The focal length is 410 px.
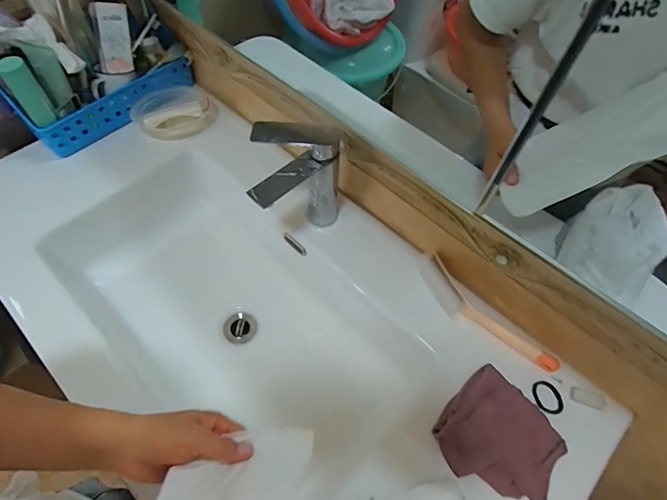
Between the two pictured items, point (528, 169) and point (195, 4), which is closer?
point (528, 169)

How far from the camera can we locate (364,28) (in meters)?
1.104

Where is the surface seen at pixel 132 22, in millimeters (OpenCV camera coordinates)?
(-381, -430, 761)

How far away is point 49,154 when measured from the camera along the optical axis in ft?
2.308

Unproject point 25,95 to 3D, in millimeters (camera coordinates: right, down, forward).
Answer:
(-482, -242, 624)

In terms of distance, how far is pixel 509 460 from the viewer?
49.7cm

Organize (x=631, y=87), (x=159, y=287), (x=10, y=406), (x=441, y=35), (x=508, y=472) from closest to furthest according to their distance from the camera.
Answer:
1. (x=10, y=406)
2. (x=508, y=472)
3. (x=631, y=87)
4. (x=159, y=287)
5. (x=441, y=35)

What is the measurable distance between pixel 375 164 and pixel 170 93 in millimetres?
449

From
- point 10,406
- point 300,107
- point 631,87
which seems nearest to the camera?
point 10,406

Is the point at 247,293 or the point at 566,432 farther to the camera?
the point at 247,293

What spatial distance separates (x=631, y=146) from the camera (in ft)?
1.678

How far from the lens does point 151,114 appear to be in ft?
2.527

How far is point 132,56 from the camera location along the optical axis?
0.730m

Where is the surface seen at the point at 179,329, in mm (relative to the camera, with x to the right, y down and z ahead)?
(-281, 145, 736)

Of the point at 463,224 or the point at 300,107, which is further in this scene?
the point at 300,107

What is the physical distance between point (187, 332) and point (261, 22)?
3.208 ft

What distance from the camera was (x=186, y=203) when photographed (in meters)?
0.757

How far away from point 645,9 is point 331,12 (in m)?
0.730

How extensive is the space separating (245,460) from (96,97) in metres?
0.660

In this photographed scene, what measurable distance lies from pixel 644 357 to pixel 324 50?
0.984m

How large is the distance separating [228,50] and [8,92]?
355 millimetres

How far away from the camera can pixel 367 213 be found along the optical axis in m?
0.710

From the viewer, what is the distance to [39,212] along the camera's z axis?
65.6 centimetres
